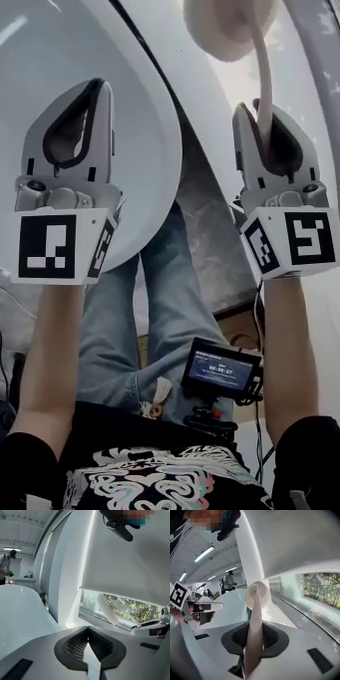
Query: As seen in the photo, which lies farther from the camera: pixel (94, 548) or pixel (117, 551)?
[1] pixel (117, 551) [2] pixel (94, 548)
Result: [2] pixel (94, 548)
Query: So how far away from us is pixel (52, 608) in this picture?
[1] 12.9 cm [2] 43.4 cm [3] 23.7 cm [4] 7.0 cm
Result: [2] 43.4 cm
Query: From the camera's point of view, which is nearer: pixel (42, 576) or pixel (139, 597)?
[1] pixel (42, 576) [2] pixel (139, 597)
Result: [2] pixel (139, 597)
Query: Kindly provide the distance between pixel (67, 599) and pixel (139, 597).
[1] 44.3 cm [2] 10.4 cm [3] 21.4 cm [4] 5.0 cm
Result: [1] 44.3 cm
